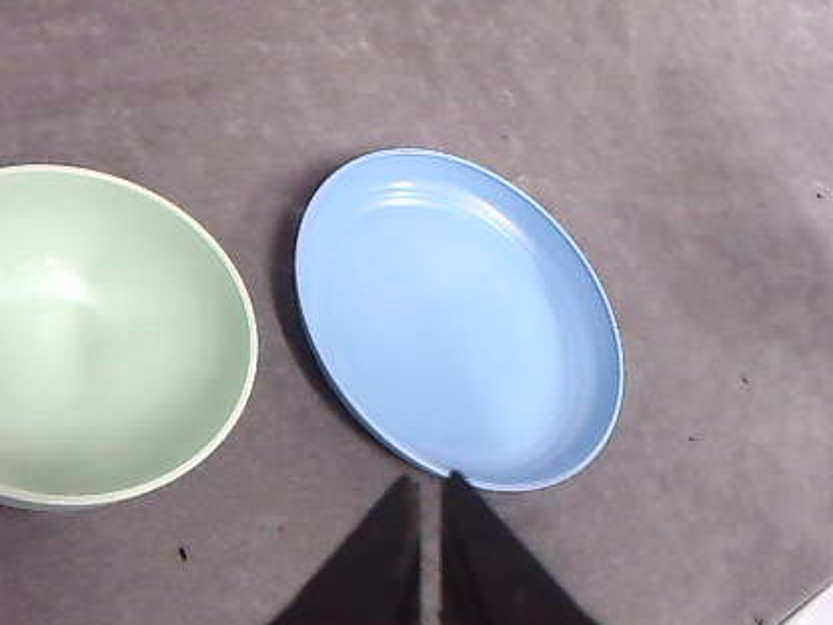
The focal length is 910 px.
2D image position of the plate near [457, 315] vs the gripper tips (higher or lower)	higher
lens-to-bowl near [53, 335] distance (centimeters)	37.4
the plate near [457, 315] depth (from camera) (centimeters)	49.2
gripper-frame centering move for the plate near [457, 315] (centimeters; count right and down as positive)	[1.3, 11.8]
